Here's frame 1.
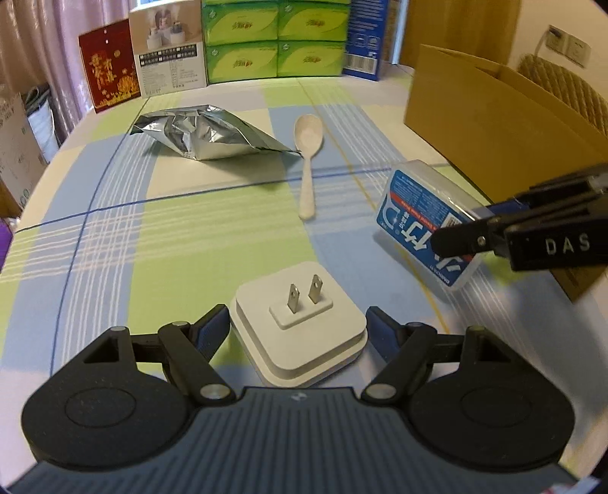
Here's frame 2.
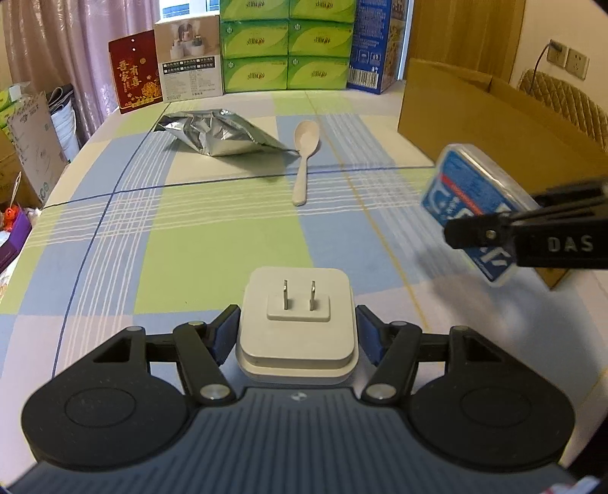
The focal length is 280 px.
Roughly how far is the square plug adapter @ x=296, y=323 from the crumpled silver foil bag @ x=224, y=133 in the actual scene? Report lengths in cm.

Between the square plug adapter @ x=296, y=323 and the crumpled silver foil bag @ x=224, y=133, the distance is 26.1 cm.

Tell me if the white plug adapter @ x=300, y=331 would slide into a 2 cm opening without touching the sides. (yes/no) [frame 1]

No

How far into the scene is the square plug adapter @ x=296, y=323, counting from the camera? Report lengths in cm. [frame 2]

The scene depth at the square plug adapter @ x=296, y=323 is 12.9 cm.

